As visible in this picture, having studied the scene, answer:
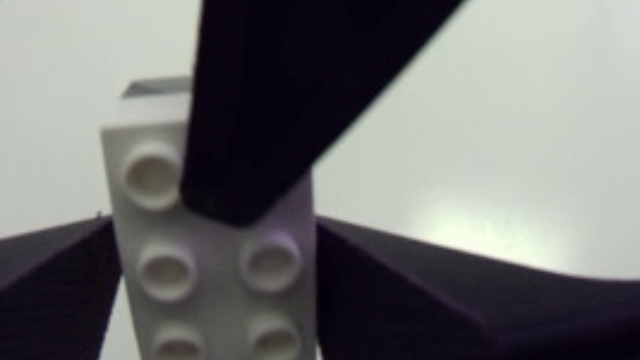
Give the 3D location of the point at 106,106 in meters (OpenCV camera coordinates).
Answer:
(-0.166, -0.055, 0.399)

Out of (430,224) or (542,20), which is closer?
(430,224)

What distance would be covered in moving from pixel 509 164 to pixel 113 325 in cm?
24.4

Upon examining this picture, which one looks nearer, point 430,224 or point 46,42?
point 430,224

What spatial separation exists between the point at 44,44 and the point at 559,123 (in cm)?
46.5

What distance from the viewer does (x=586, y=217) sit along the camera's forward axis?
0.285 metres

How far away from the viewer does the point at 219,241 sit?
0.085 m

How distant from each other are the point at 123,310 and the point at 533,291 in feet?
0.844

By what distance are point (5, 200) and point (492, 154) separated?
33.3 centimetres

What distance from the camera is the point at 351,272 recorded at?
10.3 cm

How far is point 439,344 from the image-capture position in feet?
0.241

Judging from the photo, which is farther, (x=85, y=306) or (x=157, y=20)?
(x=157, y=20)

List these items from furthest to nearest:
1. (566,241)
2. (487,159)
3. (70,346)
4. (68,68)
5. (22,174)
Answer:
(68,68) → (22,174) → (487,159) → (566,241) → (70,346)

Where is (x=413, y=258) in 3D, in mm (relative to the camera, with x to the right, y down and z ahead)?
(16, 14, 93)

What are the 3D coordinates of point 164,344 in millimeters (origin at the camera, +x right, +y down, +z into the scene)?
(-25, 29, 88)

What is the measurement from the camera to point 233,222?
78mm

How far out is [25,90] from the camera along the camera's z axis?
17.07 inches

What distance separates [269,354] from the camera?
95 millimetres

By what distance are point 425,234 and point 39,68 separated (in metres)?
0.376

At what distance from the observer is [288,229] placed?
88mm

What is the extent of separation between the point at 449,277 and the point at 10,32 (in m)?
0.579

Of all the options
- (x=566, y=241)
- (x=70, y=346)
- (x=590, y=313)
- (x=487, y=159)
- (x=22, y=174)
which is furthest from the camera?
(x=22, y=174)

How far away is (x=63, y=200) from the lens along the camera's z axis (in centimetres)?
34.3
